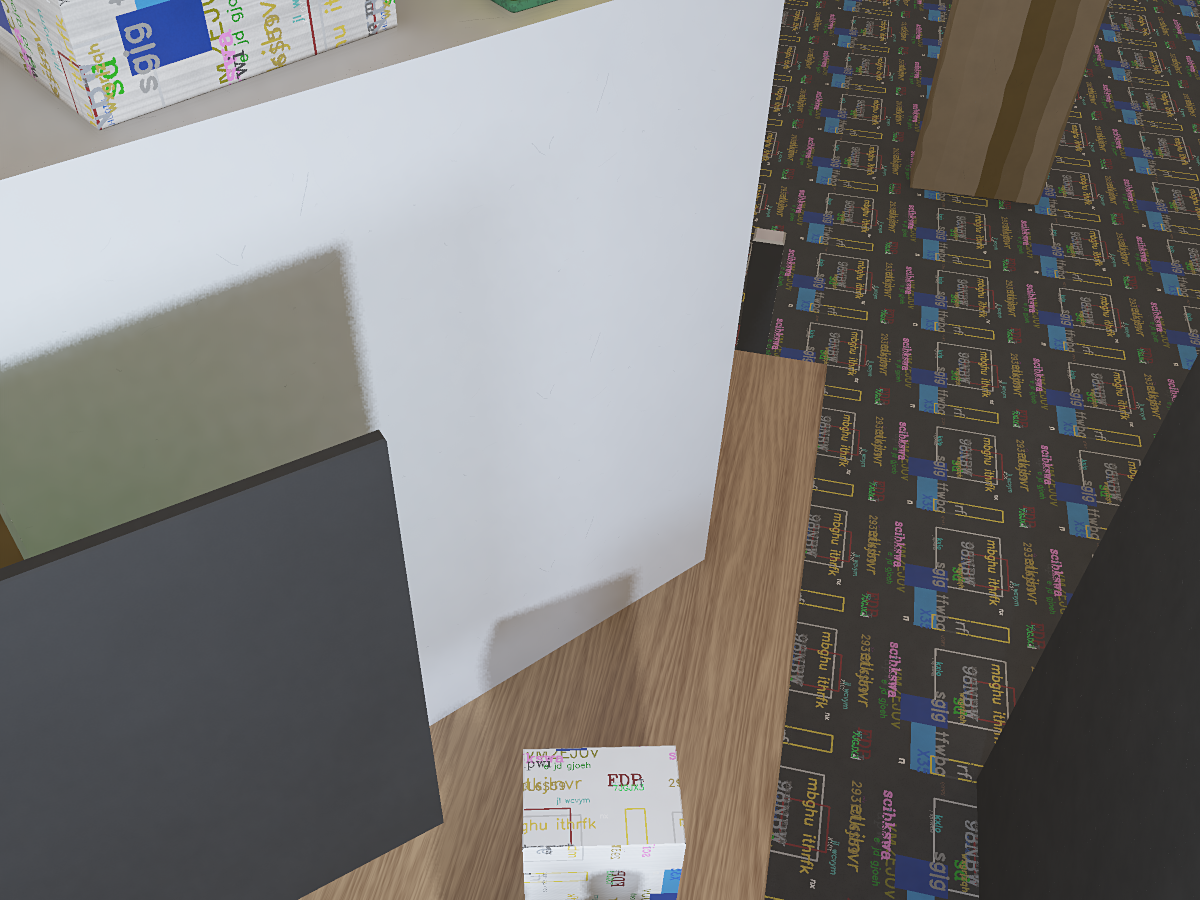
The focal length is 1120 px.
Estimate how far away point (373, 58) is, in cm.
52.6
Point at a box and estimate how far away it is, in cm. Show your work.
Pixel: (602, 823)
Opposite edges: (523, 822), (683, 822)
Span in the image = 683 − 523 = 160 px
True span ≈ 9.5 cm
Distance = focal length × true span ÷ span in the image = 1120 × 9.5 ÷ 160 = 66.5 cm
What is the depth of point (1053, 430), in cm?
229.6
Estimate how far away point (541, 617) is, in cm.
90.0
